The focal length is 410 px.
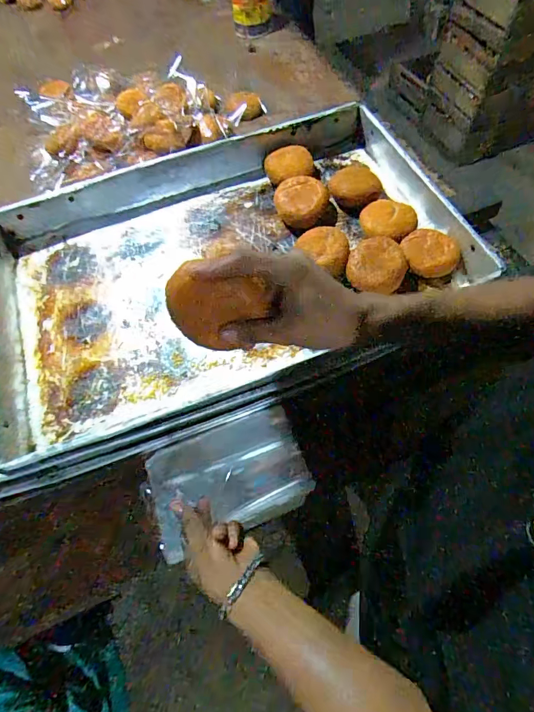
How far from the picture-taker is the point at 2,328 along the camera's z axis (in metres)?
0.588

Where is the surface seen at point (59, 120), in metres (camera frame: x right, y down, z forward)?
(-0.477, -0.546, 0.944)

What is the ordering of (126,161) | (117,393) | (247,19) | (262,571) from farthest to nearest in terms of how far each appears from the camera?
(247,19) > (126,161) > (117,393) > (262,571)

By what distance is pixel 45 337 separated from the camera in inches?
22.90

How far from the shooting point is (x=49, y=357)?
56.7cm

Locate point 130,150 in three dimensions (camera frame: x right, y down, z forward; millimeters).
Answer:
(-288, -437, 863)

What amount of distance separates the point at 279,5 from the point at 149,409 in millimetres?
1351

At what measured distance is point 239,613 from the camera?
0.402m

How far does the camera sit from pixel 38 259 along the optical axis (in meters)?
0.651

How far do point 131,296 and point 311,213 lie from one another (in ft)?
0.970

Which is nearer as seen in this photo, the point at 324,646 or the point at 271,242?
the point at 324,646

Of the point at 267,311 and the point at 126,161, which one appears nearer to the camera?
the point at 267,311

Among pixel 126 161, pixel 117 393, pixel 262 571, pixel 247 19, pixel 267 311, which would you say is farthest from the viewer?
pixel 247 19

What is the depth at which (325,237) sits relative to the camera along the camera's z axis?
1.896ft

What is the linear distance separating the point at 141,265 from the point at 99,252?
2.89 inches

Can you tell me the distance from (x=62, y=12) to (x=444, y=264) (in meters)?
1.668

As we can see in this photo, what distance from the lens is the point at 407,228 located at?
0.577 metres

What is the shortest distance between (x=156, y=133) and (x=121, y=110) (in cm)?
23.3

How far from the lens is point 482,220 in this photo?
73.9 cm

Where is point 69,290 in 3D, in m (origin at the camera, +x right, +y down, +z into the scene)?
(-0.289, -0.099, 0.617)

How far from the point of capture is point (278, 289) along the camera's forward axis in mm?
315

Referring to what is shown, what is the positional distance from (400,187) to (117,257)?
1.515 feet

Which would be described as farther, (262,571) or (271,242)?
(271,242)
